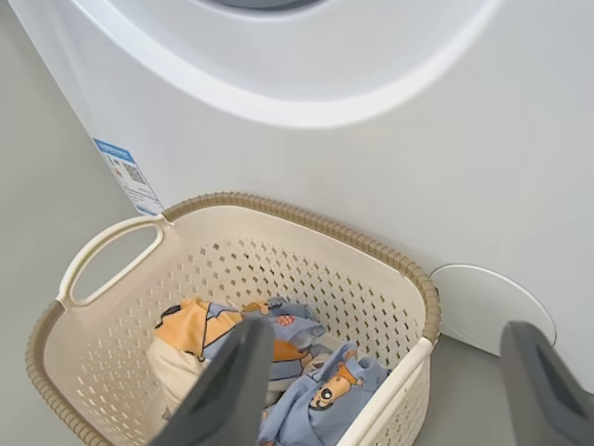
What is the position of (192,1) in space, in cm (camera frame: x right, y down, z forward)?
(-7.1, -15.3, 42.1)

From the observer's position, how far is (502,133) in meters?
0.303

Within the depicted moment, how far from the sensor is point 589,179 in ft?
0.936

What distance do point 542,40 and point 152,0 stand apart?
0.300 m

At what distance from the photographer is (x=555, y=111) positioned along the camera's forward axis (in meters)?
0.274

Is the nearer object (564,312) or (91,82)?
(564,312)

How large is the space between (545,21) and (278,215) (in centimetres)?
28.1

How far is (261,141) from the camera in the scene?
1.481ft

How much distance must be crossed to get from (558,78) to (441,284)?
20.2 cm

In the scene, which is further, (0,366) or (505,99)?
(0,366)

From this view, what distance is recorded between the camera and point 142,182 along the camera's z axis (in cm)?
64.6

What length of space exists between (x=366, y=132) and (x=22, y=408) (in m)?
0.422

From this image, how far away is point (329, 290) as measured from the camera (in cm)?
49.3

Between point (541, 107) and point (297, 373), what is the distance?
27.3 centimetres

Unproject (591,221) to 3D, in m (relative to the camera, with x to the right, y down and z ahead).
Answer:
(0.160, -0.001, 0.302)

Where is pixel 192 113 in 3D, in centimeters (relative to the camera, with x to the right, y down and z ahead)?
(-8.2, -8.7, 48.8)

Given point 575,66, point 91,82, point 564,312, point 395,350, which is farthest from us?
point 91,82

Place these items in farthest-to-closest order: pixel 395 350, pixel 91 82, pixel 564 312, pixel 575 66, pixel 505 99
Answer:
pixel 91 82 > pixel 395 350 > pixel 564 312 > pixel 505 99 > pixel 575 66

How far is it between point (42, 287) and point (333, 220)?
388mm

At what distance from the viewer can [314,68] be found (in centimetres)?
38.6

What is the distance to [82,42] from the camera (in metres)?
0.523

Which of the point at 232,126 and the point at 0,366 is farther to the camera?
the point at 0,366

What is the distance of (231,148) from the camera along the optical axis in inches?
19.13
